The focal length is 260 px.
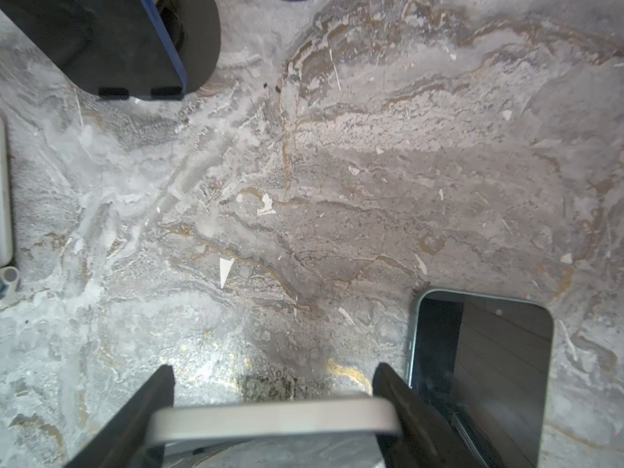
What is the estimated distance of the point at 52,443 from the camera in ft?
0.534

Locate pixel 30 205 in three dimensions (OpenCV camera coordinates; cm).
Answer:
(-21.1, -2.0, 16.5)

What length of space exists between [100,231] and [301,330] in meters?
0.155

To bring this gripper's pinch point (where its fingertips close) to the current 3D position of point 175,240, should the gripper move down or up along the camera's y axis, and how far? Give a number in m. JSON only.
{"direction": "up", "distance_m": 0.045}

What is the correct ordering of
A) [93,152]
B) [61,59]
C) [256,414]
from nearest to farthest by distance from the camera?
[256,414], [61,59], [93,152]

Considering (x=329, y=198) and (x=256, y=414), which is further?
(x=329, y=198)

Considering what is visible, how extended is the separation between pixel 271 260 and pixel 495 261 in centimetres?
13.6

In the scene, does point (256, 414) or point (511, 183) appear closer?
point (256, 414)

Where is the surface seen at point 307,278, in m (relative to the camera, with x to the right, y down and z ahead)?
(-0.004, 0.027, 0.171)

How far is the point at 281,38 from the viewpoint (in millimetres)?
173

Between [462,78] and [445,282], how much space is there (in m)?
0.119

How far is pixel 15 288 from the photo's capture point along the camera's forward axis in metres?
0.161

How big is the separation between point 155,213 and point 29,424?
174mm

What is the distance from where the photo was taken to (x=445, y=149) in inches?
6.92

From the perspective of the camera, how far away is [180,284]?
16.8 cm

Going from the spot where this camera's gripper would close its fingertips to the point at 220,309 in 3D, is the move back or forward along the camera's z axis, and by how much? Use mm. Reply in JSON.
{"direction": "forward", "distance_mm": 75}

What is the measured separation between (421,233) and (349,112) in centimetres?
8.5

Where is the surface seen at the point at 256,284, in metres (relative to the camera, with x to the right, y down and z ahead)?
(-0.038, 0.031, 0.170)

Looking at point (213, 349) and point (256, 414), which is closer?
point (256, 414)

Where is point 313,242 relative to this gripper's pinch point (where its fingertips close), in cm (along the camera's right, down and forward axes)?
(1.6, -4.4, 7.8)

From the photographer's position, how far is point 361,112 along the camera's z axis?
0.174m

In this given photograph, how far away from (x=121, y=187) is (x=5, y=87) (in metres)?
0.126

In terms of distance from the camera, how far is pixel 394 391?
0.269 ft

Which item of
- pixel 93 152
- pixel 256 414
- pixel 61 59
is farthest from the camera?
pixel 93 152

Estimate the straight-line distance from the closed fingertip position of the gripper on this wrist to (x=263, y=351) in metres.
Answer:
0.080

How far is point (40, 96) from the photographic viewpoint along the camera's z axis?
0.167 meters

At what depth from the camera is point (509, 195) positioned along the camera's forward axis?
177 mm
